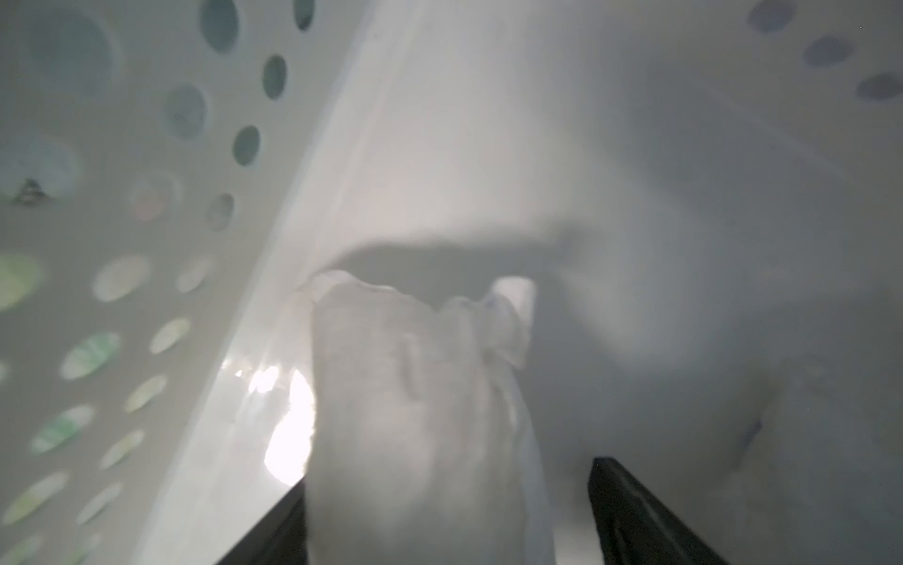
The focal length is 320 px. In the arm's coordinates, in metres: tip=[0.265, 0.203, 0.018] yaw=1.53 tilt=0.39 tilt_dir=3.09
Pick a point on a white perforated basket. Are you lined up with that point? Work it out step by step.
White perforated basket: at (650, 154)
Where the gripper would land: (457, 465)
Error right in the image ~ 0.054 m
Error up in the image ~ 0.087 m
Image right, in the arm's axes = (cos(yaw), sin(yaw)) = (cos(1.53), sin(1.53)) = (0.041, 0.999)
Image up, in the arm's axes = (-sin(yaw), cos(yaw)) = (-0.999, 0.041)
Move = error right * image right + error up * image up = 0.054 * (0.041, 0.999) + 0.087 * (-0.999, 0.041) = (-0.085, 0.058) m
Goal = tip + move = (0.265, 0.203) + (-0.085, 0.058) = (0.180, 0.261) m
Distance to move = sqrt((-0.085)**2 + 0.058**2) = 0.103 m
Lined up (within 0.02 m)? 0.103 >= 0.02, so no
